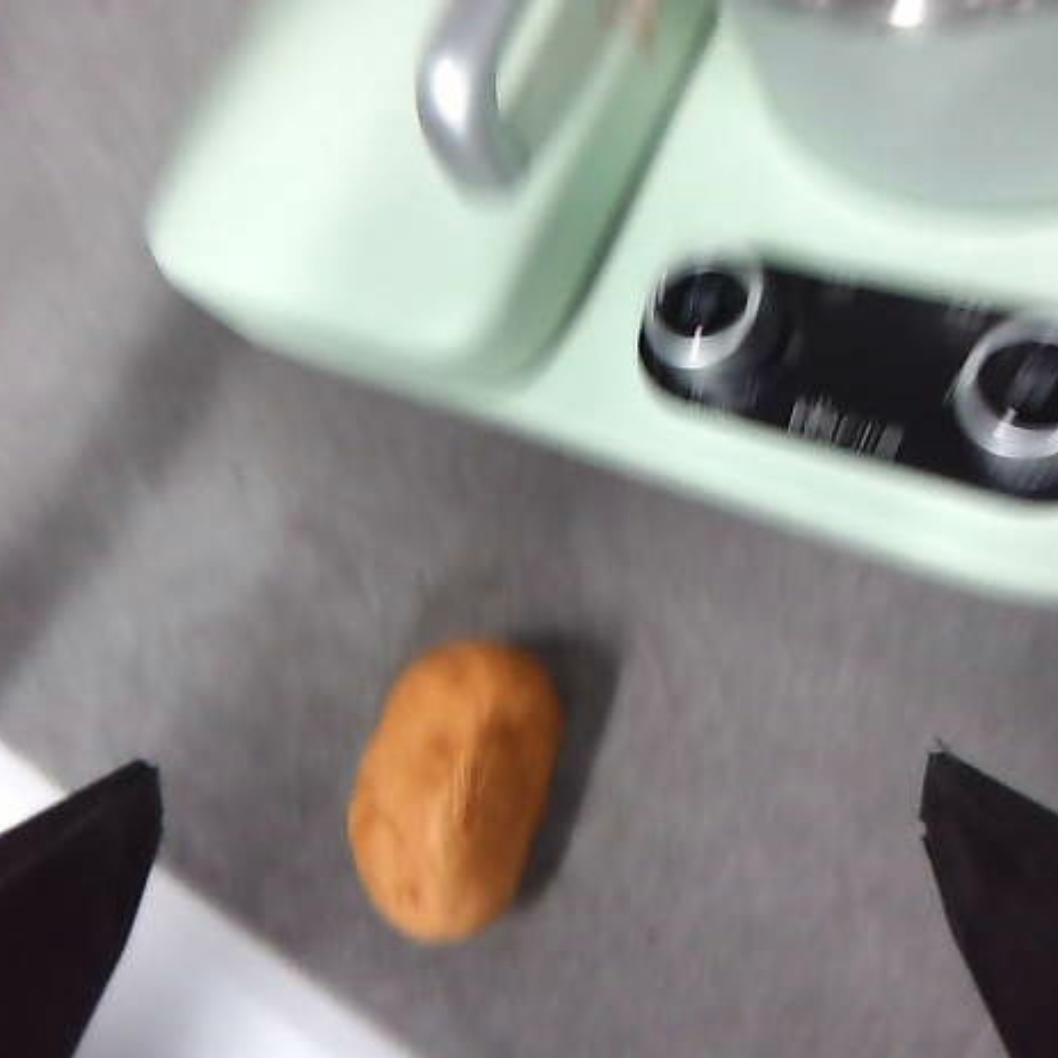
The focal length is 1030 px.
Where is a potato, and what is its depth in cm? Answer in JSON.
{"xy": [446, 805], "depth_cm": 29.7}
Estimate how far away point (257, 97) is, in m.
0.361
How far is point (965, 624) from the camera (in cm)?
29.3
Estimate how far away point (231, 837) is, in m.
0.391
